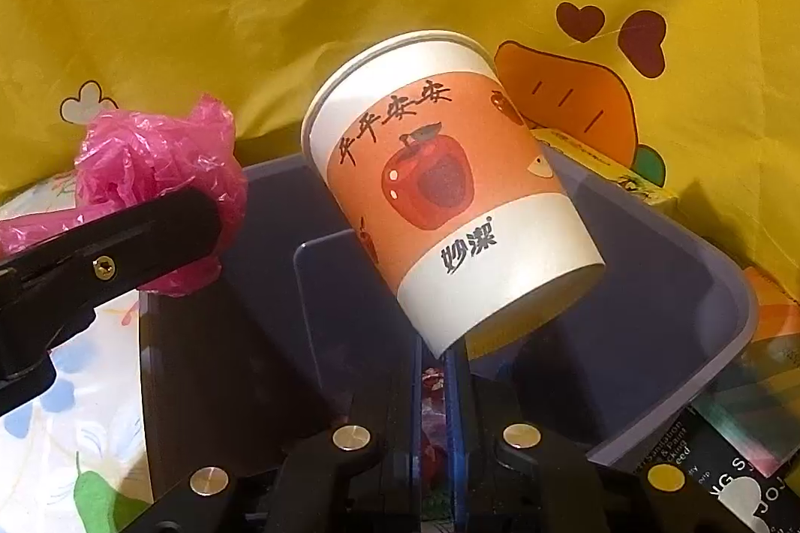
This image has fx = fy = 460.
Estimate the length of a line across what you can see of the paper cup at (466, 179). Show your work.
Real size ≈ 5.4 cm
Endpoints: (362, 243), (533, 139)
Size in pixels = √((533 - 362)² + (243 - 139)²) = 200 px
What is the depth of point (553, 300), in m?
0.113
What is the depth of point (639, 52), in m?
0.296
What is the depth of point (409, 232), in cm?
11.2
